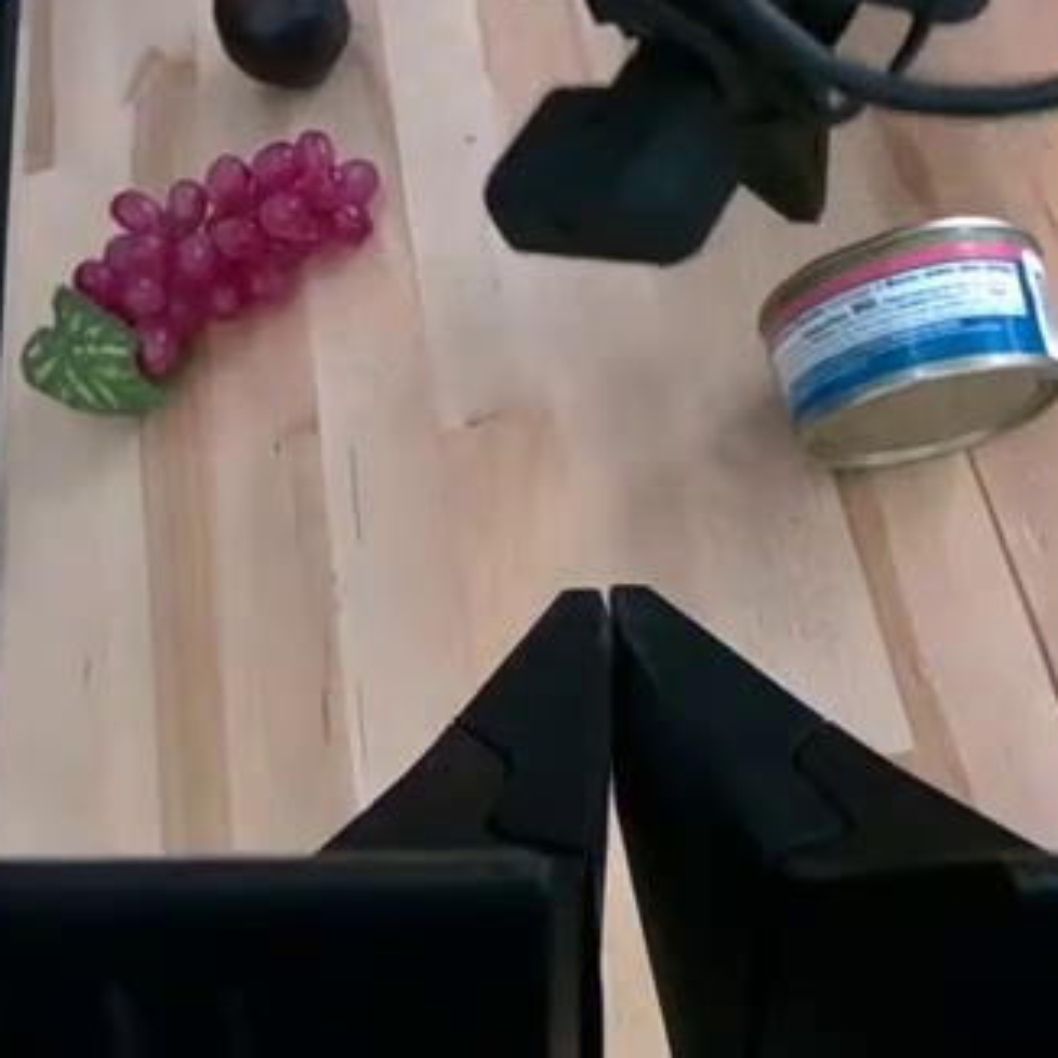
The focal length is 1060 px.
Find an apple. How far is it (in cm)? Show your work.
Location: (280, 4)
Endpoints: (215, 14), (348, 14)
Size in pixels = 348 - 215 = 133 px
Physical size ≈ 5.5 cm
Distance = focal length × physical size / size in pixels = 1060 × 5.5 / 133 = 43.8 cm
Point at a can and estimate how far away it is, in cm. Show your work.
Location: (907, 326)
Endpoints: (784, 390), (1045, 299)
Size in pixels = √((1045 - 784)² + (390 - 299)²) = 276 px
Physical size ≈ 7.5 cm
Distance = focal length × physical size / size in pixels = 1060 × 7.5 / 276 = 28.8 cm
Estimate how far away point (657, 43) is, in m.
0.273
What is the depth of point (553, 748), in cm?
7.1
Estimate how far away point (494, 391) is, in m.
0.396
